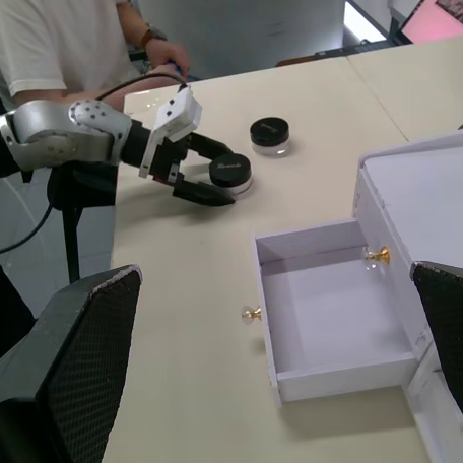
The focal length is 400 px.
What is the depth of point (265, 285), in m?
0.40
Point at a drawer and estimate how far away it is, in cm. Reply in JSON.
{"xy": [335, 337], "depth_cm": 35.8}
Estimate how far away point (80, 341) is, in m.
0.07
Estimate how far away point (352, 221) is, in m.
0.37
